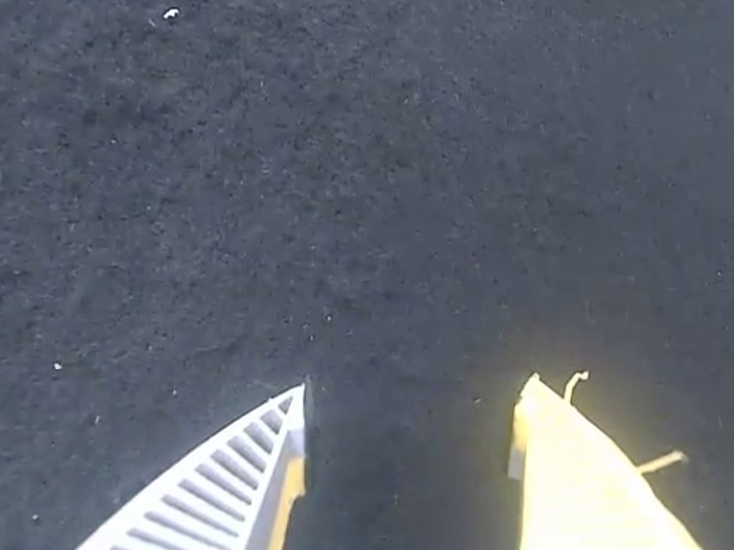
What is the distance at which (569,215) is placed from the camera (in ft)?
0.769

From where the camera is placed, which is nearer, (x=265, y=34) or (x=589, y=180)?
(x=265, y=34)

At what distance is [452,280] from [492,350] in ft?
0.083

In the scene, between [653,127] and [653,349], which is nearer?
[653,349]

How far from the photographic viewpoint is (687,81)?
27.3 centimetres

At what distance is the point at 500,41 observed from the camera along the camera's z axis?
23.1cm

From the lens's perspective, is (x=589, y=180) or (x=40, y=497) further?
(x=589, y=180)

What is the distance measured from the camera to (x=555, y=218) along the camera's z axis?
0.758ft

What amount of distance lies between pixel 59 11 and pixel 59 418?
10.4cm

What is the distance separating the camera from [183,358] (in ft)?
0.532

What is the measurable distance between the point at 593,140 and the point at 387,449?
14.0cm

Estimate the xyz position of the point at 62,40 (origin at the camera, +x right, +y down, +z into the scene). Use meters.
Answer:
(-0.078, -0.060, 0.175)

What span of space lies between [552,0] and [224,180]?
146mm

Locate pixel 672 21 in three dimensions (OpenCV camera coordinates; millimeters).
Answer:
(124, -103, 274)

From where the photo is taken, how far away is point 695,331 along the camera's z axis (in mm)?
235

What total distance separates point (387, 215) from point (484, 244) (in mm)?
38

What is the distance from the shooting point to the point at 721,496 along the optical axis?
215mm

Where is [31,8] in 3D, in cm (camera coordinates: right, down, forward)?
(-8.6, -6.8, 17.4)

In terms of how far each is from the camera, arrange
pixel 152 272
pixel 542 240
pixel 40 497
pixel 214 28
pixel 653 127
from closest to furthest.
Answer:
pixel 40 497 < pixel 152 272 < pixel 214 28 < pixel 542 240 < pixel 653 127

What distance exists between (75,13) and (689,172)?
0.220 metres

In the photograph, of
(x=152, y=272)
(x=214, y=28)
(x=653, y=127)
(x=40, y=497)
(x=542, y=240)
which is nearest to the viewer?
(x=40, y=497)

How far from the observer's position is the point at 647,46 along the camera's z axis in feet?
0.874

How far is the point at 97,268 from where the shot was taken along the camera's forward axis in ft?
0.533
